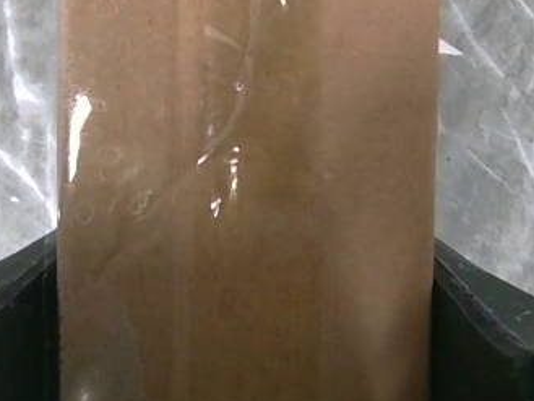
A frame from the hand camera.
1. Give the lateral move that would center the gripper on the taped cardboard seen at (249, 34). Use cm. Leave out the unit. Positive means right.
+0.2
